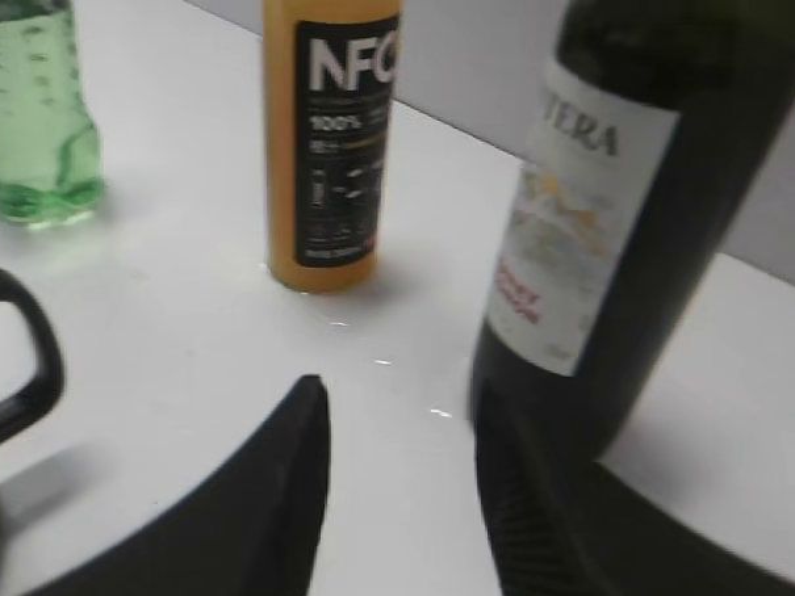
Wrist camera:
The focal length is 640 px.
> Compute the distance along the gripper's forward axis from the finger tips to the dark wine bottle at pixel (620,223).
51 millimetres.
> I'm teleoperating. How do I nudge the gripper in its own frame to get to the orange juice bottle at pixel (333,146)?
Left: 25 millimetres; up: 23 millimetres; forward: 142 millimetres.
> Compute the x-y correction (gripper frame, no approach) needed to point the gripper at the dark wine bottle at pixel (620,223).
Right: 54 millimetres; up: 22 millimetres.
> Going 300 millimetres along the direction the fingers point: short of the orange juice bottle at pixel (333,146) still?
No.
